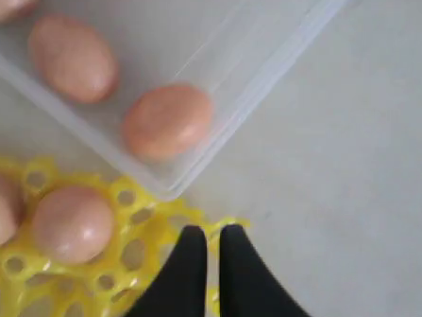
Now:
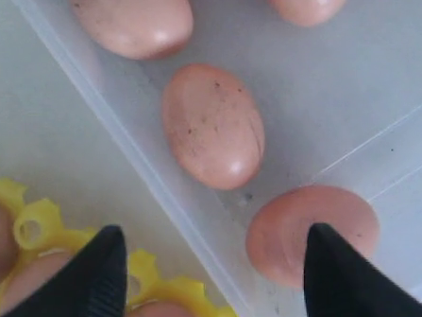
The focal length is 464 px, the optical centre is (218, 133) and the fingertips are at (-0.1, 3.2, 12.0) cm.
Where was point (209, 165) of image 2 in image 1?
[75, 81]
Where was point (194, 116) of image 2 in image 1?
[54, 48]
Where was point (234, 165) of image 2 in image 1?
[95, 78]
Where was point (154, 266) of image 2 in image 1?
[53, 165]
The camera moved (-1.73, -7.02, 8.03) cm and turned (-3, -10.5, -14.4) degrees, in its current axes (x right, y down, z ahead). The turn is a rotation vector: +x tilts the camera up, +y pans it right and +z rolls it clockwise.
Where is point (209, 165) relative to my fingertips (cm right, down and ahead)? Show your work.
Same point in image 1: (75, 81)
Lens distortion: small
Corrected for the turn = (75, 81) rotated by (3, 10.5, 14.4) degrees = (182, 36)
Shift in y = 36 - 165 = -129 px
Pixels from centre = 36 - 133 = -97 px
Depth = (focal length * move down - pixels from centre * move ahead) / shift = (464 * (-7.02) - (-97) * 8.03) / (-129) = (-3257.28 - (-778.91)) / (-129) = -2478.37 / (-129) = 19.2 cm
Right of the camera = (x - centre x) * depth / focal length = (209 - 218) * 19.2 / 464 = -0.4 cm
Down from the camera = (y - centre y) * depth / focal length = (165 - 133) * 19.2 / 464 = 1.3 cm
Offset = (right, down, depth) - fingertips = (-0.4, 1.3, 19.2) - (-0.1, 3.2, 12.0) = (-0.3, -1.9, 7.2) cm
If I closed now, would that point be between the fingertips? no
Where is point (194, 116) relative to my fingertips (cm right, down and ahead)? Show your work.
Same point in image 1: (54, 48)
Lens distortion: small
Corrected for the turn = (54, 48) rotated by (3, 10.5, 14.4) degrees = (171, 0)
Shift in y = 0 - 116 = -116 px
Pixels from centre = 0 - 133 = -133 px
Depth = (focal length * move down - pixels from centre * move ahead) / shift = (464 * (-7.02) - (-133) * 8.03) / (-116) = (-3257.28 - (-1067.99)) / (-116) = -2189.29 / (-116) = 18.9 cm
Right of the camera = (x - centre x) * depth / focal length = (194 - 218) * 18.9 / 464 = -1.0 cm
Down from the camera = (y - centre y) * depth / focal length = (116 - 133) * 18.9 / 464 = -0.7 cm
Offset = (right, down, depth) - fingertips = (-1.0, -0.7, 18.9) - (-0.1, 3.2, 12.0) = (-0.9, -3.9, 6.9) cm
If I closed now, would that point be between the fingertips? no
